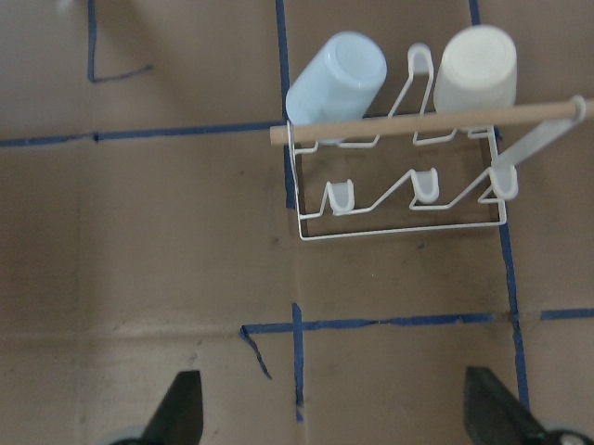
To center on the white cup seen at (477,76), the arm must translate right.
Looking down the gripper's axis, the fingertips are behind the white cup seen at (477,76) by 21.5cm.
